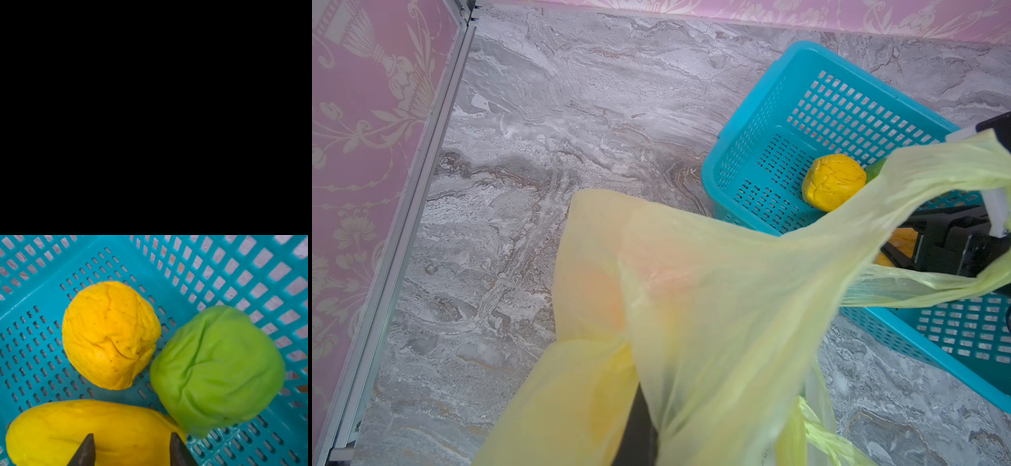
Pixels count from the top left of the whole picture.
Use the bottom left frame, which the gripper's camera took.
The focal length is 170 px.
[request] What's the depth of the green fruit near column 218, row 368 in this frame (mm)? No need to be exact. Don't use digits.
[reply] Eighty-four millimetres.
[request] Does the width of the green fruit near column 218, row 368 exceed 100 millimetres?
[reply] No.
